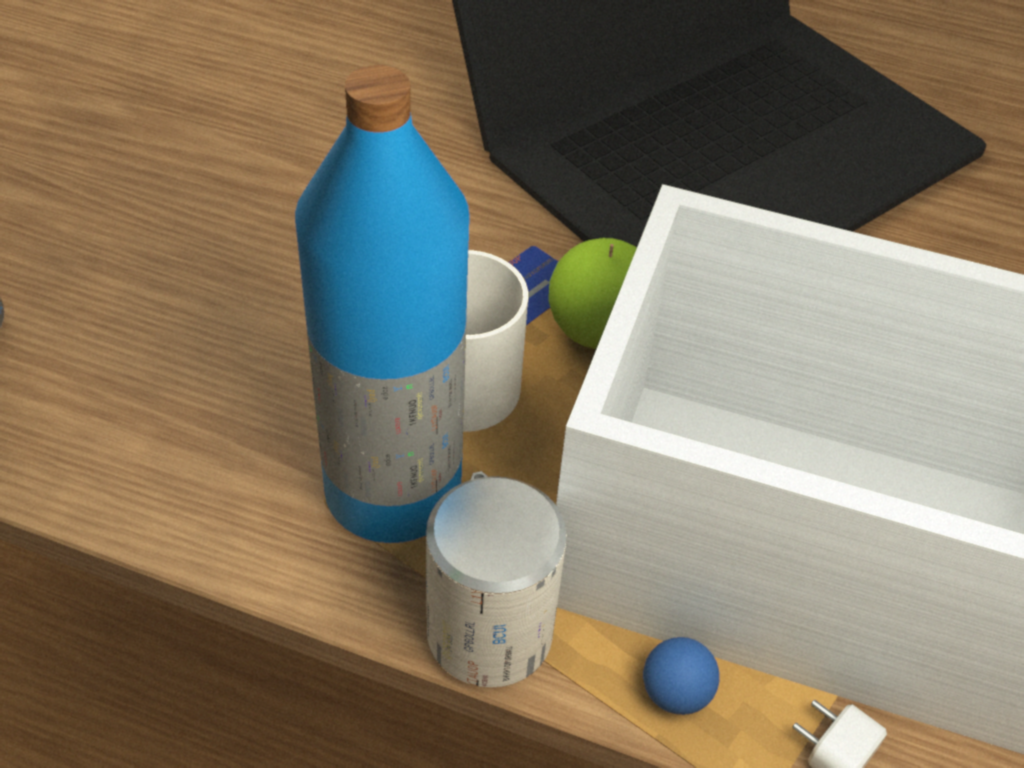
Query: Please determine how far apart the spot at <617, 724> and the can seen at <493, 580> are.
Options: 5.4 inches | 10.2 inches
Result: 5.4 inches
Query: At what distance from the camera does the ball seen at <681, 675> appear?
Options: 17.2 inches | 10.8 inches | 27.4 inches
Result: 27.4 inches
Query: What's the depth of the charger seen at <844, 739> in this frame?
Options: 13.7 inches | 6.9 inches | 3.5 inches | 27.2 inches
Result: 27.2 inches
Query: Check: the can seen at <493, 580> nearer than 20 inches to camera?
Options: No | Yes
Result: No
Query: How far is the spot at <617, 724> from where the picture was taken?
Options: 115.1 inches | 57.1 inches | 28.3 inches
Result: 28.3 inches
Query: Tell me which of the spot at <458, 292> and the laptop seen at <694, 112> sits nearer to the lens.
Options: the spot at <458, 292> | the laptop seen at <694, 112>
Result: the spot at <458, 292>
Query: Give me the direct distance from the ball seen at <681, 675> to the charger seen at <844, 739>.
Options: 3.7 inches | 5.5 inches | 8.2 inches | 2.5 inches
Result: 3.7 inches
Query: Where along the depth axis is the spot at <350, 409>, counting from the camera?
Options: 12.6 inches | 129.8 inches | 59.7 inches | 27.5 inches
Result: 27.5 inches
